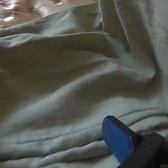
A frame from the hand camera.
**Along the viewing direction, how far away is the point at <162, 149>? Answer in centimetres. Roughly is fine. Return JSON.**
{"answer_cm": 9}

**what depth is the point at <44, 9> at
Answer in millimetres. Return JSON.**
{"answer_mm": 317}

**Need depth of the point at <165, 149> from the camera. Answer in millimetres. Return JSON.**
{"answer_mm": 93}

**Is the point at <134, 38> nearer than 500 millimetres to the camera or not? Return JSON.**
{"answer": true}

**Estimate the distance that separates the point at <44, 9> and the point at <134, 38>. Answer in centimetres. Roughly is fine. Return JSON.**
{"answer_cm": 16}

